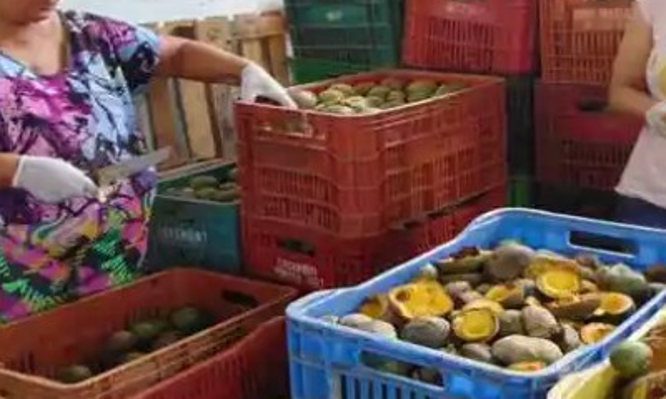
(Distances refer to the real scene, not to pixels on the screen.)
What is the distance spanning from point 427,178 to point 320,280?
33 centimetres

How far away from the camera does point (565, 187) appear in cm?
265

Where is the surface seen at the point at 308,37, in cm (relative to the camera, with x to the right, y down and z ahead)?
(-7, -51, 306)

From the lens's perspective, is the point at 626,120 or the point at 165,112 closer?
the point at 626,120

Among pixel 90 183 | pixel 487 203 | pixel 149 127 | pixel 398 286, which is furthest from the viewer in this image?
pixel 149 127

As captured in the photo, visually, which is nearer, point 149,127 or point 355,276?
point 355,276

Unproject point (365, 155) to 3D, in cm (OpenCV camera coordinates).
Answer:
(7, -9, 205)

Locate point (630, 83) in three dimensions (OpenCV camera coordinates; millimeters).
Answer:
(682, -266, 2184)

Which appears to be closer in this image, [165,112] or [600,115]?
[600,115]

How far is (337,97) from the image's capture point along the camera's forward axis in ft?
7.94

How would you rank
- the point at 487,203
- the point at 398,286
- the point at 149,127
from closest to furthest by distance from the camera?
the point at 398,286 → the point at 487,203 → the point at 149,127

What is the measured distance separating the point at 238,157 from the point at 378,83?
0.53m

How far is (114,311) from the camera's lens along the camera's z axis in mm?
2339

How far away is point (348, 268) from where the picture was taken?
6.99 ft

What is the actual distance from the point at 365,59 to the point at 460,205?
2.55 feet

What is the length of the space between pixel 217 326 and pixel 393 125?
0.58m

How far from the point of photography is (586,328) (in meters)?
1.36

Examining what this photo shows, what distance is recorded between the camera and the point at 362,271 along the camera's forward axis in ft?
7.02

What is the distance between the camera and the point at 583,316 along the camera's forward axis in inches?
55.7

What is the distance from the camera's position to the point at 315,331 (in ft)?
4.36

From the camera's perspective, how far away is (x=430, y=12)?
274cm

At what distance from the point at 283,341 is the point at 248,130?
0.48 m

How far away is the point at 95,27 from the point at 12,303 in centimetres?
63
